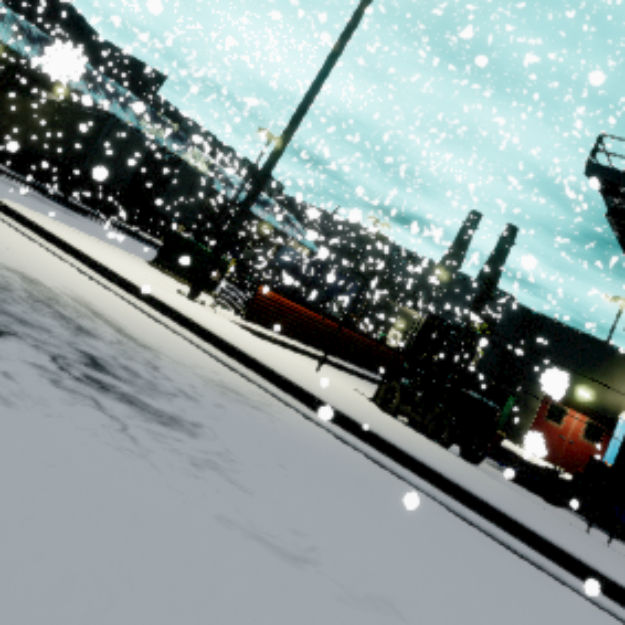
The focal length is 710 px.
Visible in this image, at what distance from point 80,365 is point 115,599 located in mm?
3921

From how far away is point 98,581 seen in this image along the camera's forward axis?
11.5ft

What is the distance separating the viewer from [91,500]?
14.2ft

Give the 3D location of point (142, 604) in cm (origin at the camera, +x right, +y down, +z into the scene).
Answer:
(-67, 117, 352)

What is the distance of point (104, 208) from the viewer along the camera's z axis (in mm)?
54280

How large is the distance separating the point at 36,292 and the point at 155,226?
45.2m

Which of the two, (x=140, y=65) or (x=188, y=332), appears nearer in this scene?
(x=188, y=332)

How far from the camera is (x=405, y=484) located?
9259 millimetres

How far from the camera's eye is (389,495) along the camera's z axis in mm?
8186

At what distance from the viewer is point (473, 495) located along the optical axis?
9.27 m

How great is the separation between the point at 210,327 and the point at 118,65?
4283cm

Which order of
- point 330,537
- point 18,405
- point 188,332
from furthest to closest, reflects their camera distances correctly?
point 188,332 > point 330,537 > point 18,405

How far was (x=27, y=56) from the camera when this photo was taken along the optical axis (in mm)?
39540

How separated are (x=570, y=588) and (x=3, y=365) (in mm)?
6068

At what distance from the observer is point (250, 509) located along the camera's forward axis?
540 centimetres

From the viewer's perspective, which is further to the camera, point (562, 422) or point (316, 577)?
point (562, 422)

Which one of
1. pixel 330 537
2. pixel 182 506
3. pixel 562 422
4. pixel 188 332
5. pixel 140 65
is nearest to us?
pixel 182 506

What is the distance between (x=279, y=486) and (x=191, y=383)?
9.00 ft

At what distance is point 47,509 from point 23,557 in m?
0.58

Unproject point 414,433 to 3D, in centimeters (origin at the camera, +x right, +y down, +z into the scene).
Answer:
(178, 193, 1245)

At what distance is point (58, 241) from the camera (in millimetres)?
14950

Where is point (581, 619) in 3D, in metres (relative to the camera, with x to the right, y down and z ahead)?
(2.56, 2.79, 7.02)

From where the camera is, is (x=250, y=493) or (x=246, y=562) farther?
(x=250, y=493)
